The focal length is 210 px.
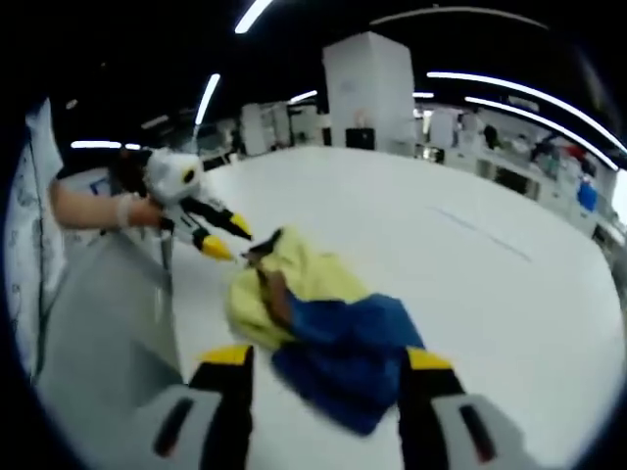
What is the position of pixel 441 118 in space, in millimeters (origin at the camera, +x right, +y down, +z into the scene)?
(1373, -1543, 1706)

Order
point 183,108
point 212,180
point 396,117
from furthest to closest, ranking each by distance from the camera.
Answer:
1. point 183,108
2. point 396,117
3. point 212,180

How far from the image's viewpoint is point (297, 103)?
4.526 meters

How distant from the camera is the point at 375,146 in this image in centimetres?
246.3

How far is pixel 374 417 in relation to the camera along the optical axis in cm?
12.5

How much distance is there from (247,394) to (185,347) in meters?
0.193

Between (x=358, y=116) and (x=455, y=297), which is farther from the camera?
(x=358, y=116)

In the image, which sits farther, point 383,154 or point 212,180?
point 383,154

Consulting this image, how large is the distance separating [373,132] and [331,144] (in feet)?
3.250

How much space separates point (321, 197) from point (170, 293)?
43.9cm

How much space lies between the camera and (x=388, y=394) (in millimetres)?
123

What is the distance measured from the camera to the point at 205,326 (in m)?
0.225

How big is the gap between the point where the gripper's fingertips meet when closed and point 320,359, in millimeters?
39

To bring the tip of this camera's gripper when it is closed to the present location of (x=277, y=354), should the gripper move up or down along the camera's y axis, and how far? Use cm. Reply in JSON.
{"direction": "down", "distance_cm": 4.1}

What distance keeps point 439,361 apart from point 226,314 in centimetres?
24.7

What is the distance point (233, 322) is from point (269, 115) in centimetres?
605.9

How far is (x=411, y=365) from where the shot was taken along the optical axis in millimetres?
81

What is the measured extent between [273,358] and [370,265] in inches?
7.61

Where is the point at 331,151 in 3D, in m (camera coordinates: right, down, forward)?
(0.065, -0.722, 1.343)

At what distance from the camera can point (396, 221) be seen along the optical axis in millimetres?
408

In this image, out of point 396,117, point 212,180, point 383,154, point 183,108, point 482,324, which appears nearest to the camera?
point 482,324

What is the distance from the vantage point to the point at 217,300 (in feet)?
0.869

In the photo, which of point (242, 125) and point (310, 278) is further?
point (242, 125)

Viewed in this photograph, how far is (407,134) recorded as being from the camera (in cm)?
223.5

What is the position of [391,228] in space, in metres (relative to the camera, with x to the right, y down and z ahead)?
(0.136, -0.046, 0.387)

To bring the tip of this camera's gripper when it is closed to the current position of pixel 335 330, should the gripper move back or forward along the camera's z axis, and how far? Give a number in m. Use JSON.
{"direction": "forward", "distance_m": 0.037}

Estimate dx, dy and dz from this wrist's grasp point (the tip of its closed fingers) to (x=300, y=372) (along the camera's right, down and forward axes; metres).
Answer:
(-0.030, 0.049, 0.028)
